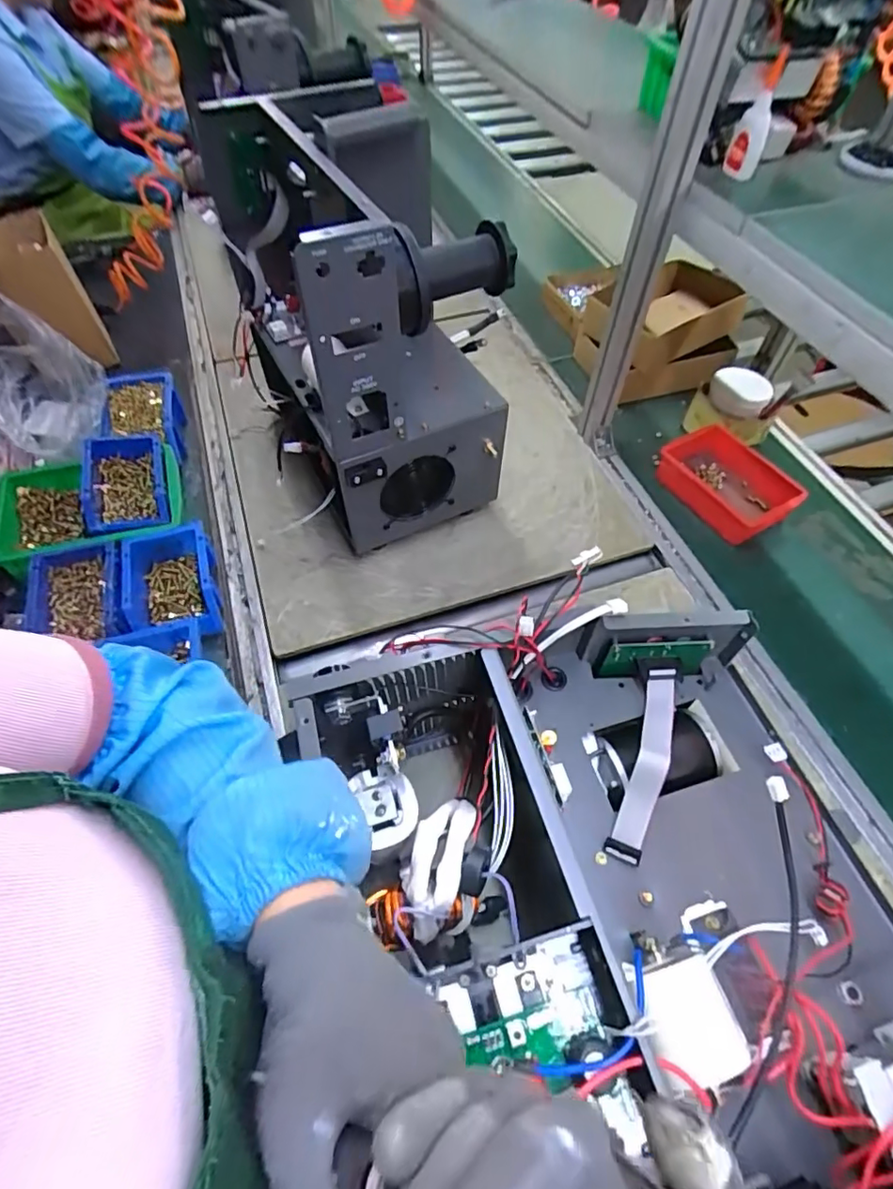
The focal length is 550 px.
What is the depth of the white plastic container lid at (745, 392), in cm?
95.0
